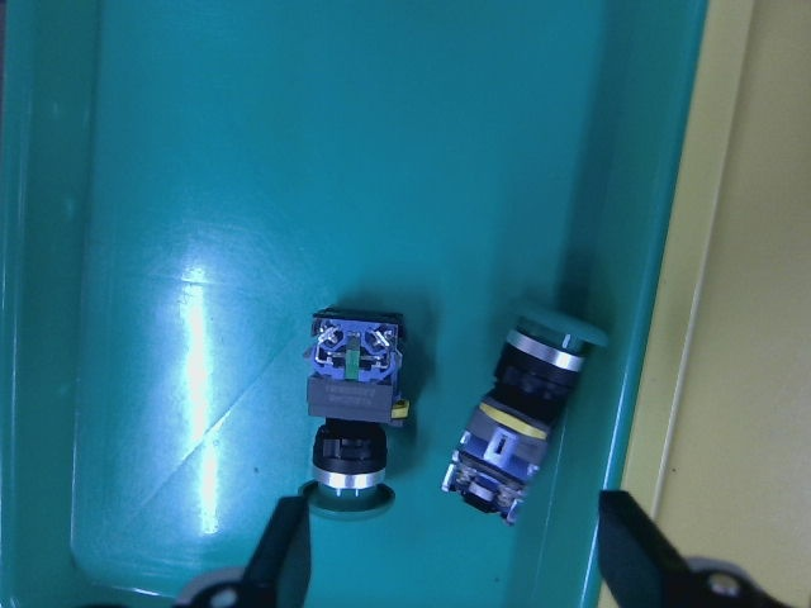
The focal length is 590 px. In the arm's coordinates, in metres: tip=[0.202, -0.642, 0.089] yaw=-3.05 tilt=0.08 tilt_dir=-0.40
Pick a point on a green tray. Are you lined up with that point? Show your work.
Green tray: pixel (226, 170)
Where the gripper would land: (451, 422)
Error right in the image ≈ -0.091 m
Error up in the image ≈ 0.108 m
Image right, in the arm's axes = (cos(yaw), sin(yaw)) = (cos(-3.05), sin(-3.05)) = (-0.996, -0.091)
Image up, in the arm's axes = (-sin(yaw), cos(yaw)) = (0.091, -0.996)
Move = error right × image right + error up × image up = -0.091 × (-0.996, -0.091) + 0.108 × (0.091, -0.996) = (0.100, -0.099) m
New position = tip + move = (0.202, -0.642) + (0.100, -0.099) = (0.302, -0.741) m
Length of the move = √(0.100² + (-0.099)²) = 0.141 m
Lined up (within 0.02 m)? 0.141 ≥ 0.02, so no
